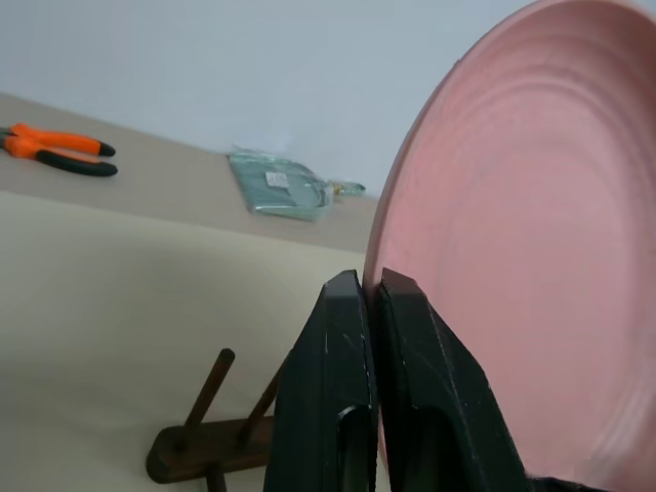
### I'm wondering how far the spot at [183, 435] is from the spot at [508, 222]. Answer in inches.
7.8 in

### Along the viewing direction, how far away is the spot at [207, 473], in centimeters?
22.6 cm

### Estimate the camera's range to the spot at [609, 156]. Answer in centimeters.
17.3 cm

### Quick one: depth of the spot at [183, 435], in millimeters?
222 mm

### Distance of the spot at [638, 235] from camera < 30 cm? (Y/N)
Y

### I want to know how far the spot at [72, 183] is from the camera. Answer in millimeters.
377 mm

